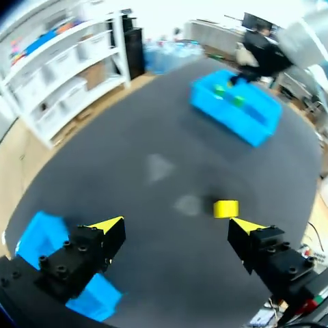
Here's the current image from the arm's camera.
[request] Camera-to-cube at (226, 208) range? [millimetres]
[reply] 234 mm
[request] What's the z-distance of pixel (70, 257) from the camera? [millimetres]
[reply] 49 mm
[request] what is distance of pixel (141, 154) to the camera
[millimetres]
[reply] 320 mm
[request] How much distance lies between the cube at (226, 208) and pixel (70, 257), point to point? [millimetres]
[reply] 247 mm
[request] When you look at this photo, can you tell me which of the two, pixel (144, 88) or pixel (183, 178), is positioned farther away from the camera that took it?
[reply] pixel (144, 88)
